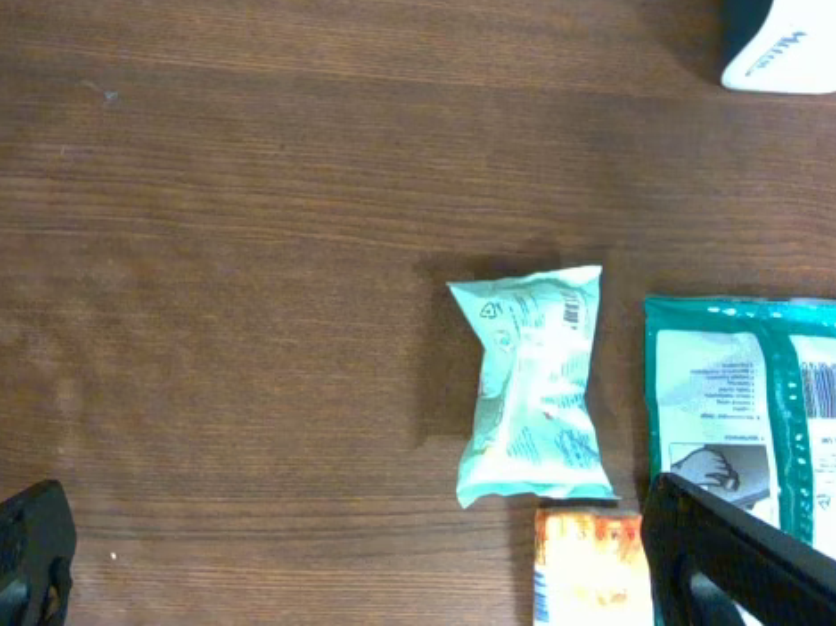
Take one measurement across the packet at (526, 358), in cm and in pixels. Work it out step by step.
Actual size: about 10.9 cm
Endpoints: (522, 279), (535, 493)
Apparent size = sqrt((535 - 522)^2 + (493 - 279)^2) = 214 px
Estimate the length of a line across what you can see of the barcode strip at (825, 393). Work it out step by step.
Actual size: about 3.0 cm
Endpoints: (824, 365), (827, 418)
Apparent size = sqrt((827 - 824)^2 + (418 - 365)^2) = 53 px
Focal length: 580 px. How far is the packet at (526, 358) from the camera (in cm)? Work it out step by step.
Depth = focal length * actual size / apparent size = 580 * 10.9 / 214 = 29.5 cm
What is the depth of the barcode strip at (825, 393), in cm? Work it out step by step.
Depth = focal length * actual size / apparent size = 580 * 3.0 / 53 = 32.8 cm
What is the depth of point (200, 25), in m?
0.35
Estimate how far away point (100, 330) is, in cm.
31.9
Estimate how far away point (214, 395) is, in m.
0.32
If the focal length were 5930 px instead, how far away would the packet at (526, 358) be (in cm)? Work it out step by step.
Depth = focal length * actual size / apparent size = 5930 * 10.9 / 214 = 302.0 cm
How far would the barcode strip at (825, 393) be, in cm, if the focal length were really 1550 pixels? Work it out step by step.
Depth = focal length * actual size / apparent size = 1550 * 3.0 / 53 = 87.7 cm
